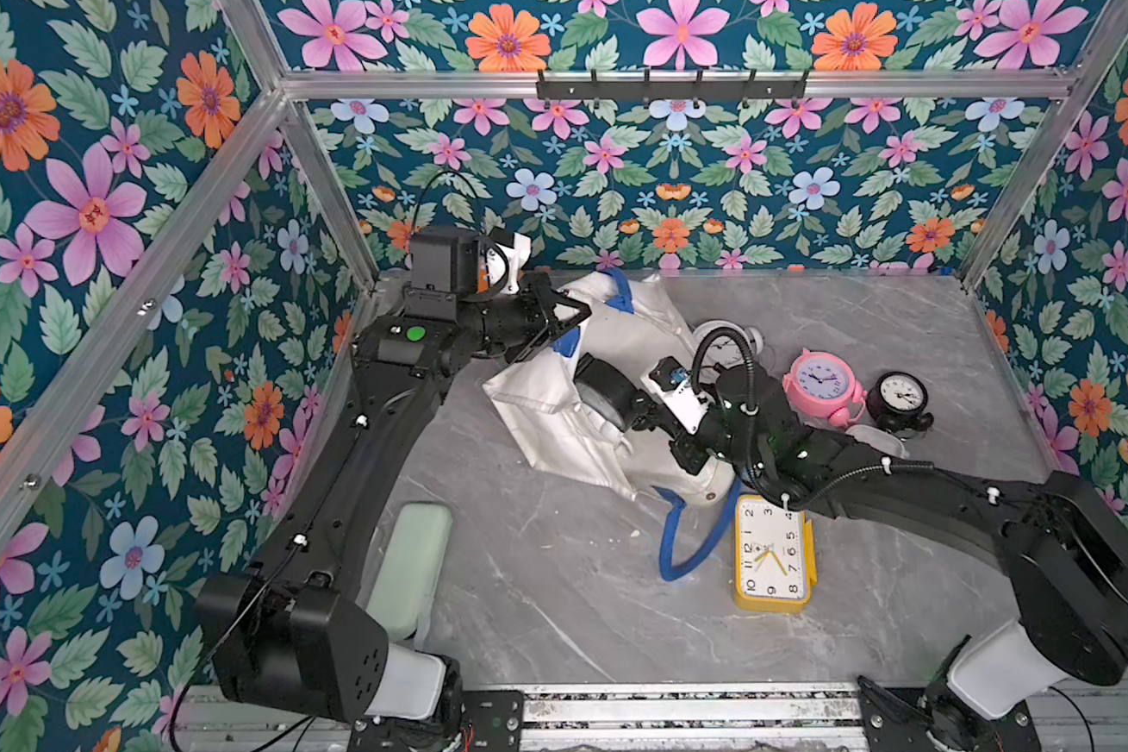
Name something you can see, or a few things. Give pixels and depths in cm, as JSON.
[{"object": "black twin-bell alarm clock", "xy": [893, 402], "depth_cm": 100.7}, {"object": "white twin-bell alarm clock", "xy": [715, 341], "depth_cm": 66.5}, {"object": "pink alarm clock", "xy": [818, 383], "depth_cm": 104.5}, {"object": "white canvas bag blue handles", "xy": [630, 316], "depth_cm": 74.9}, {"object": "yellow alarm clock", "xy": [776, 554], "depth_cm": 86.3}, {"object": "pale green pad", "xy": [408, 575], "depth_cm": 84.7}]
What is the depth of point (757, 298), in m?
1.20
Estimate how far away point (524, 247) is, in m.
0.73
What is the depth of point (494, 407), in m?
0.89
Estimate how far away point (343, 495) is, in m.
0.46
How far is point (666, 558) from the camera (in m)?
0.79
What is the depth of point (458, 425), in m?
1.03
